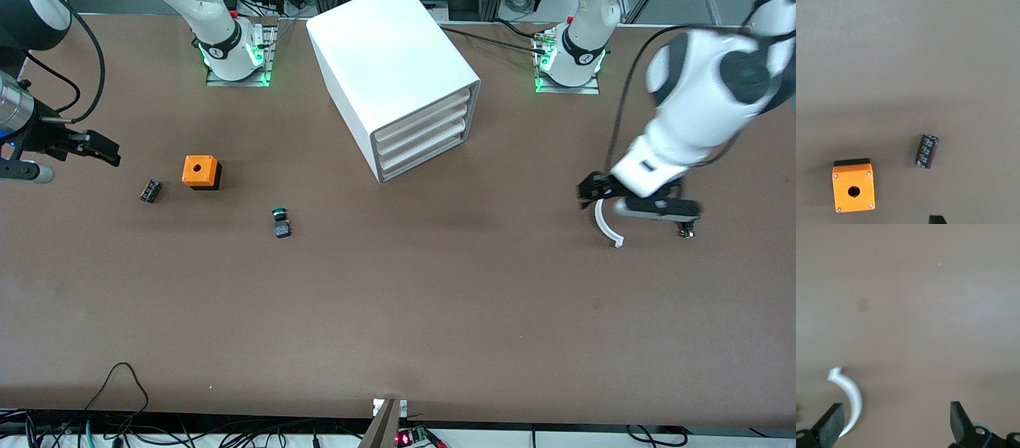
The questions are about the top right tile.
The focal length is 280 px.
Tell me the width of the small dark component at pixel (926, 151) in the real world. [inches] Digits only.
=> 1.3
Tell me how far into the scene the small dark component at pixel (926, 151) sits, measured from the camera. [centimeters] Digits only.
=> 53.6
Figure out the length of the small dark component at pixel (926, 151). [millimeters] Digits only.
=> 66
